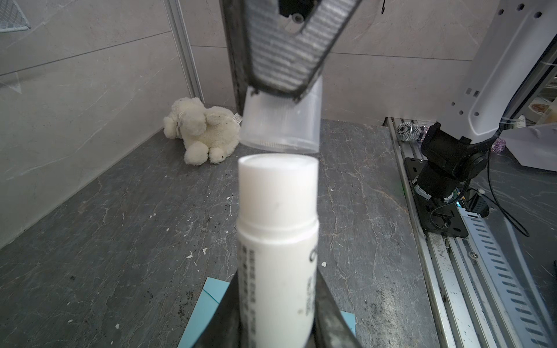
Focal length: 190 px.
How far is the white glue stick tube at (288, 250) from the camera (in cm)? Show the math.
Physical size ≈ 2.3 cm
Edge pixels: (237, 250), (316, 250)
Size in the image = 316 − 237 = 79 px
Distance = focal length × physical size / size in the image = 190 × 2.3 / 79 = 5.5 cm
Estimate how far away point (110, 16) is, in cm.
48.2
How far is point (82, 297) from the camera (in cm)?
28.7
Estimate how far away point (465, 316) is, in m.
0.264
